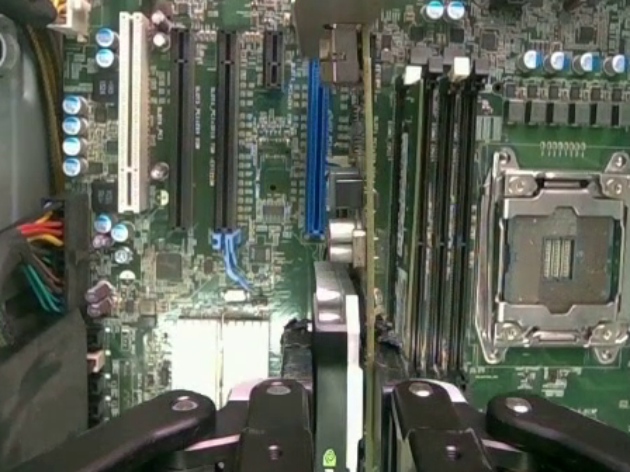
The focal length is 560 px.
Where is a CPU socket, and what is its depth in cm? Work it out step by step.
Position in the image: (556, 254)
Edge pixels: (553, 345), (560, 171)
Apparent span = √((560 - 553)² + (345 - 171)²) = 174 px
True span ≈ 8.3 cm
Distance = focal length · true span / apparent span = 560 · 8.3 / 174 = 26.7 cm
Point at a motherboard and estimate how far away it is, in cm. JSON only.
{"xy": [546, 77], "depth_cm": 25.6}
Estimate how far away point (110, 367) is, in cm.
25.9
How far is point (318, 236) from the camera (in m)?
0.258
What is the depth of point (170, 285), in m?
0.257
